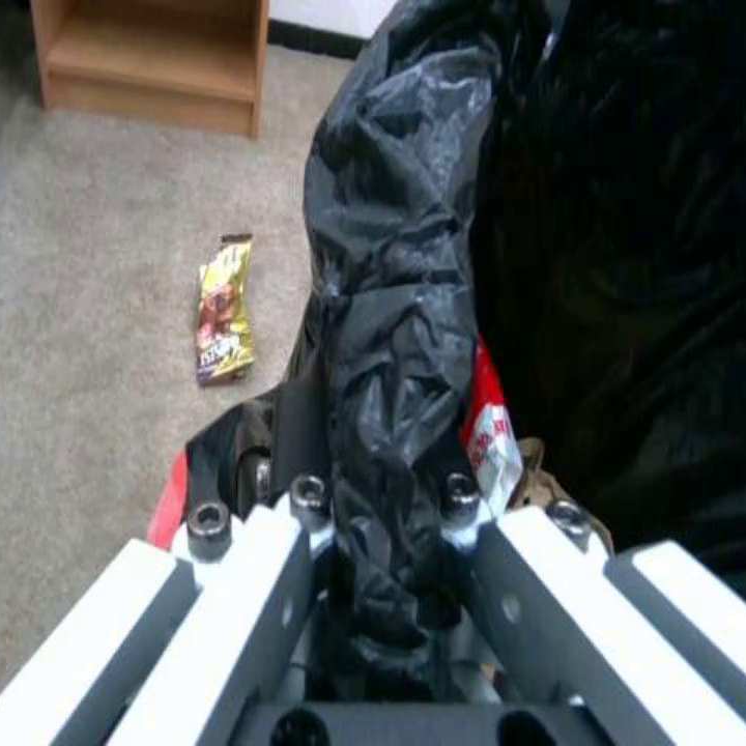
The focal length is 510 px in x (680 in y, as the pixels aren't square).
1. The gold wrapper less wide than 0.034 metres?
no
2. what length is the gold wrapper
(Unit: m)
0.186
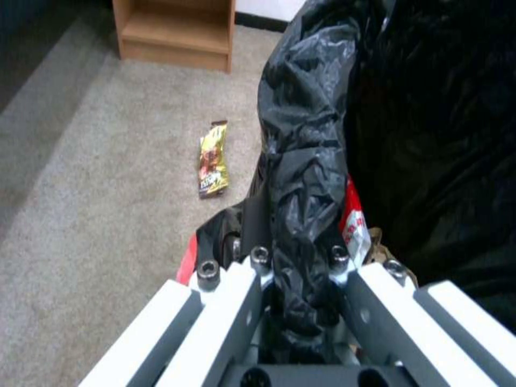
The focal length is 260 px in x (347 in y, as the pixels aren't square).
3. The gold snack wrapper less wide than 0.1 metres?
yes
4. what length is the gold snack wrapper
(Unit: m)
0.178
